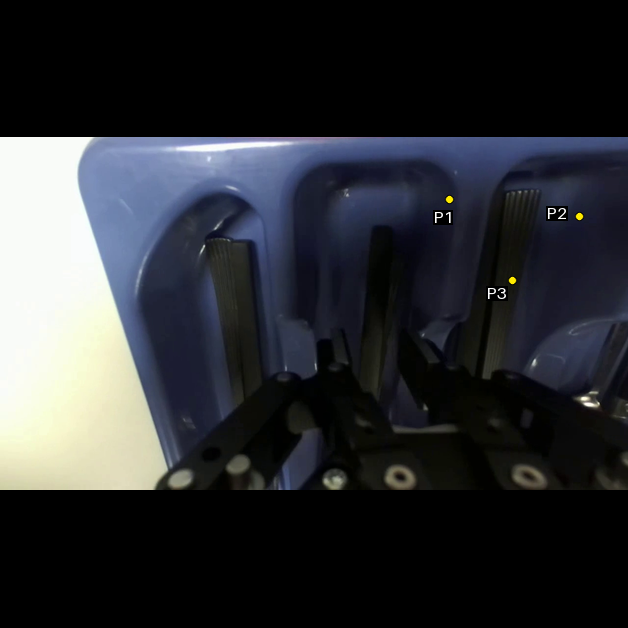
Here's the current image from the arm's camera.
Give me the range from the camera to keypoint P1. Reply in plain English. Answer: Maybe 13.0 centimeters.
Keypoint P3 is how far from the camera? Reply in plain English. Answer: Somewhere near 17.0 centimeters.
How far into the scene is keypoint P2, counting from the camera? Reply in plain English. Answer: That's 15.1 centimeters.
